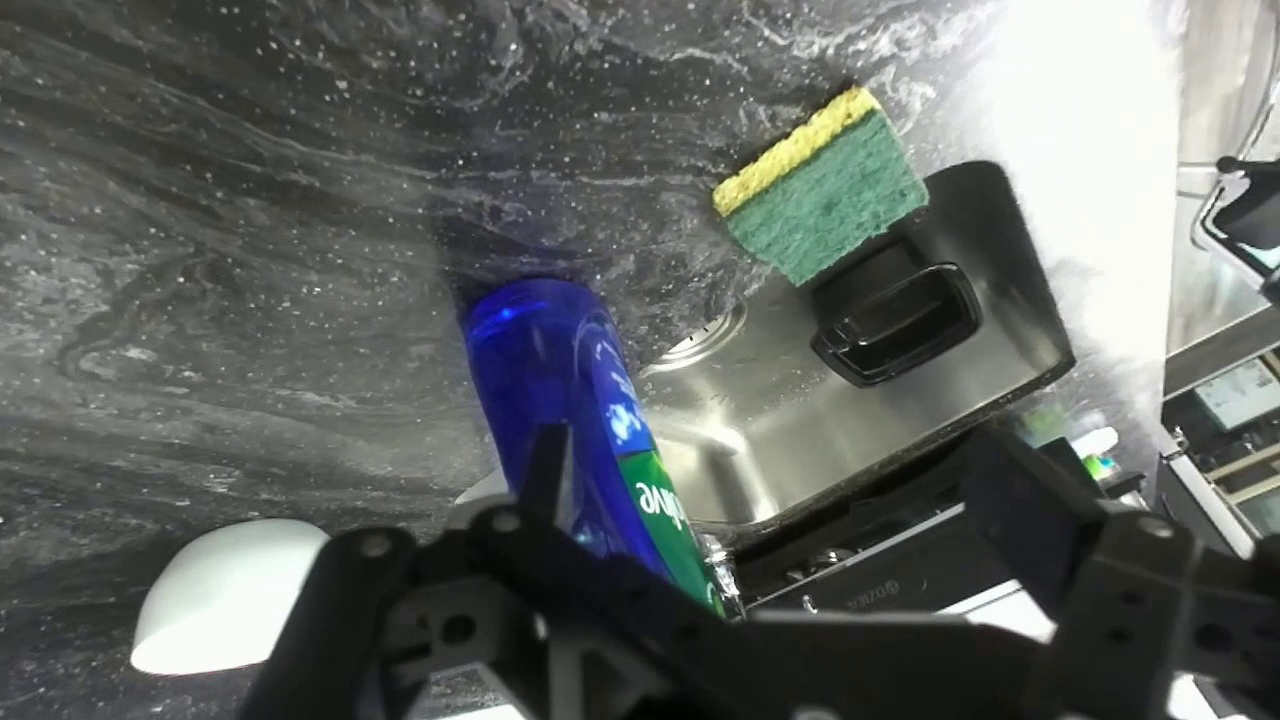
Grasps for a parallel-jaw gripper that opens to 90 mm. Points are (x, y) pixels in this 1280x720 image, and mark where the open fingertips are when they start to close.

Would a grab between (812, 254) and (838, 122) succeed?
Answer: No

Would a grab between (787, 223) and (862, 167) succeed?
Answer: No

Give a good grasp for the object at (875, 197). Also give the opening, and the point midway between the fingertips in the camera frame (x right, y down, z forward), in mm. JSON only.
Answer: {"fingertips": [[730, 249], [913, 122]], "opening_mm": 90, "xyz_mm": [75, -74, 312]}

